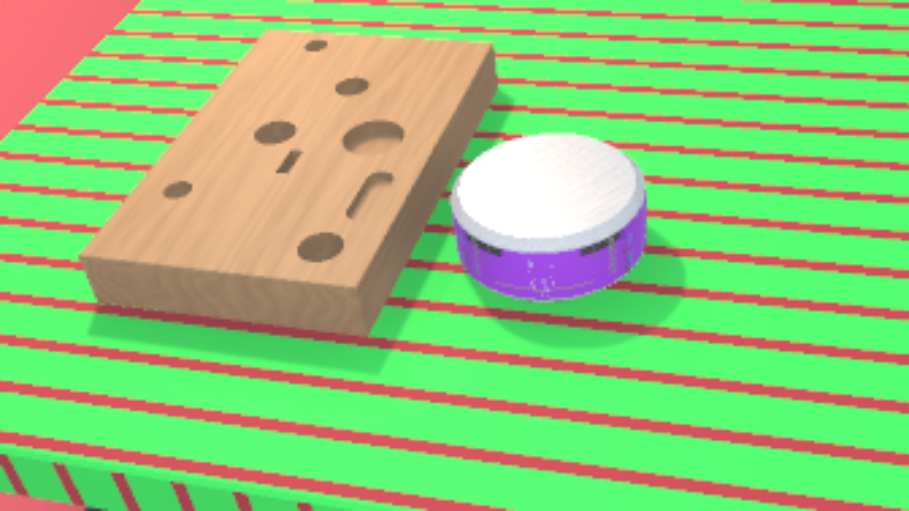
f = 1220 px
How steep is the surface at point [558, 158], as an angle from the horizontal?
around 0°
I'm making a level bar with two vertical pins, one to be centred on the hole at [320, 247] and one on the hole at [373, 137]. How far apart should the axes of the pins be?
around 8cm
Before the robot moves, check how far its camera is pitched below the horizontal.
around 38°
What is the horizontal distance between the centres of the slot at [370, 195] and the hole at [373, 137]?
around 5cm
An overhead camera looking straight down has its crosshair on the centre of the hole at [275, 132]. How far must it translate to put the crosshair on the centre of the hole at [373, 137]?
around 5cm
